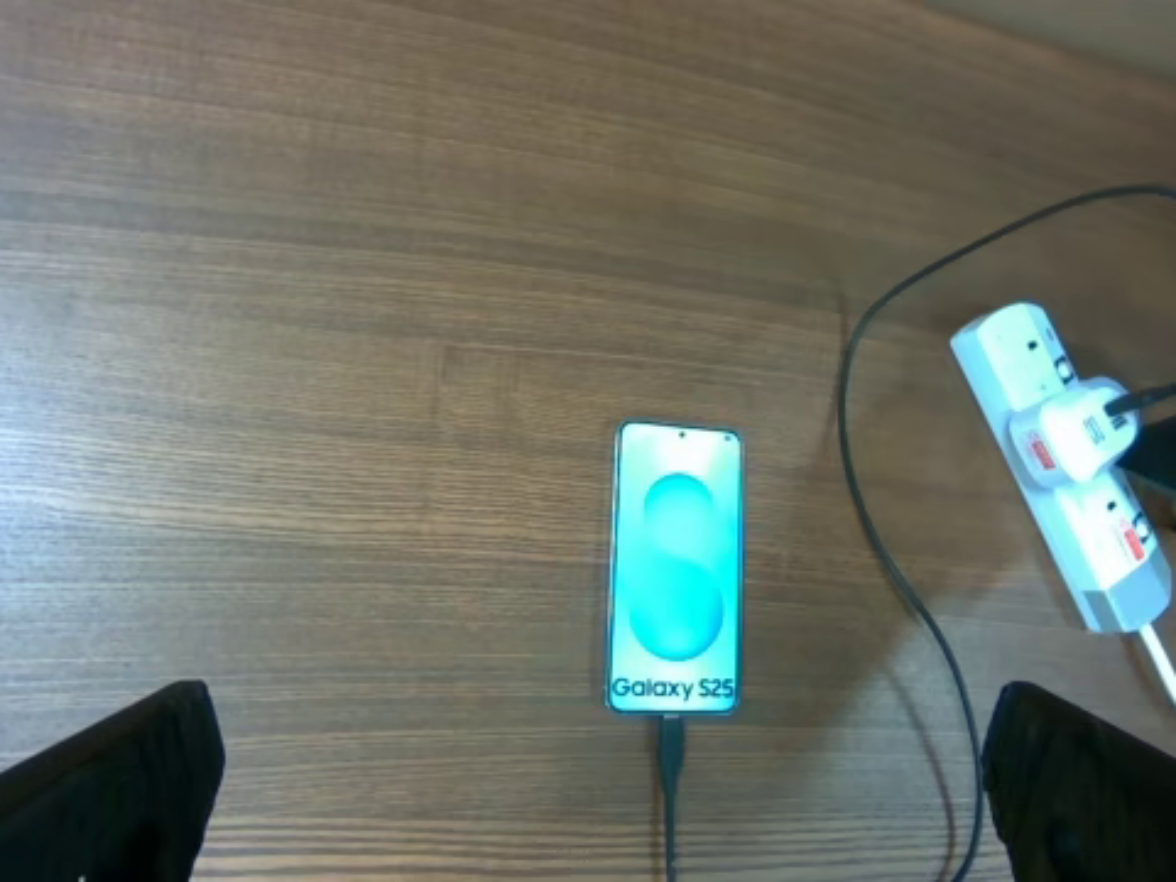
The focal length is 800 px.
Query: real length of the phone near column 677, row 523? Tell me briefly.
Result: My estimate is 144mm.
